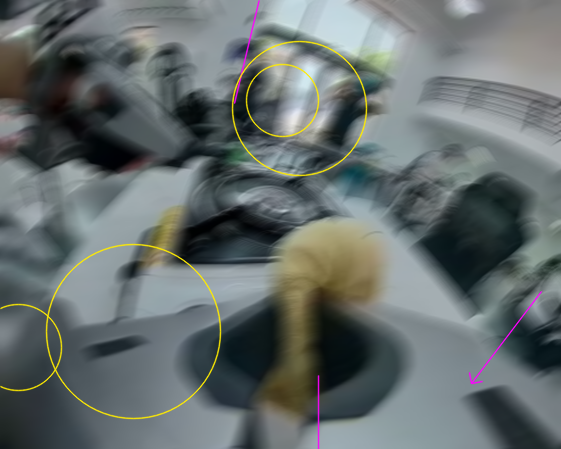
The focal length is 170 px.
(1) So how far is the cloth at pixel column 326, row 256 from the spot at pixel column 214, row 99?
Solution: 4479 mm
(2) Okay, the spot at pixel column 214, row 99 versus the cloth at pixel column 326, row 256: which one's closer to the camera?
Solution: the cloth at pixel column 326, row 256
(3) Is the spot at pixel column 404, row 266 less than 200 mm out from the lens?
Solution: no
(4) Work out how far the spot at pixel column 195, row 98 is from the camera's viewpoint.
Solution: 1703 mm
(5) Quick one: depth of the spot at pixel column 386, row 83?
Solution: 3272 mm
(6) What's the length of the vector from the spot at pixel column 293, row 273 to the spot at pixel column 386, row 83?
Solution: 5778 mm
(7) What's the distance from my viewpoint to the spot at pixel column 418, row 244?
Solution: 964 mm
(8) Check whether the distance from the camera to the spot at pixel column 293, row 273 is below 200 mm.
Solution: yes
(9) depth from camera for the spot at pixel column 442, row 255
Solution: 798 mm
